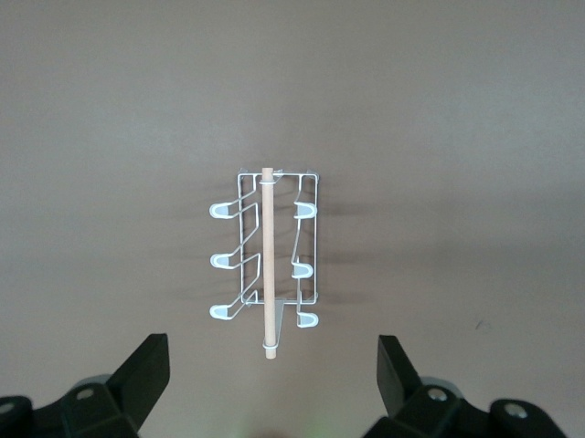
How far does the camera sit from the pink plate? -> no pink plate in this image
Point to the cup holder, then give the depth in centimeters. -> (303, 271), 46.1 centimetres
